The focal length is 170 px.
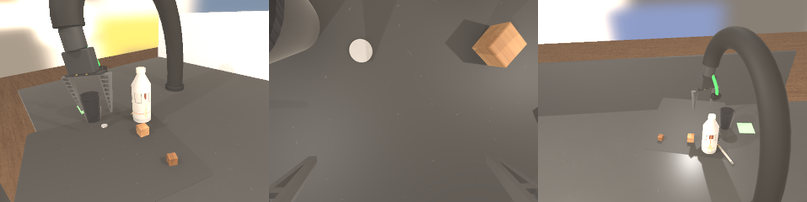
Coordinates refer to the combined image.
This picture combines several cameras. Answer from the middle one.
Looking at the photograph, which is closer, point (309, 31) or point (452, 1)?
point (309, 31)

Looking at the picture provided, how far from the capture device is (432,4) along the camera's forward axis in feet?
0.561

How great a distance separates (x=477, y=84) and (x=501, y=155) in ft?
0.375

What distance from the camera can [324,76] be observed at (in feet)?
0.559

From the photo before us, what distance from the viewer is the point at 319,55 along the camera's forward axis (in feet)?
0.540

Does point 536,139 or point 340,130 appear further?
point 536,139

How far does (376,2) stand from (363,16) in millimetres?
18

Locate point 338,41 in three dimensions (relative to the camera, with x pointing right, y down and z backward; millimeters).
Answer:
(-62, -57, -164)

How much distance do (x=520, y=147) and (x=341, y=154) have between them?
0.241m

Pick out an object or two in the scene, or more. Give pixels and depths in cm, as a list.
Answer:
- coin [360,50]: 16.8 cm
- cube [499,45]: 16.4 cm

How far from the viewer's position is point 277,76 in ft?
0.534

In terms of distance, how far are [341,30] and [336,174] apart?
159 millimetres

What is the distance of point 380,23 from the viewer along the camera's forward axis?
167 millimetres

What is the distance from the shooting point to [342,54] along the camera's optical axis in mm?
168

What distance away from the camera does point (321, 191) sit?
206mm

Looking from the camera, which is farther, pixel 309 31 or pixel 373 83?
pixel 373 83

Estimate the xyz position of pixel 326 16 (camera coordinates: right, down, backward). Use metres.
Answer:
(-0.070, -0.077, -0.157)

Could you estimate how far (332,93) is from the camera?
0.177 meters
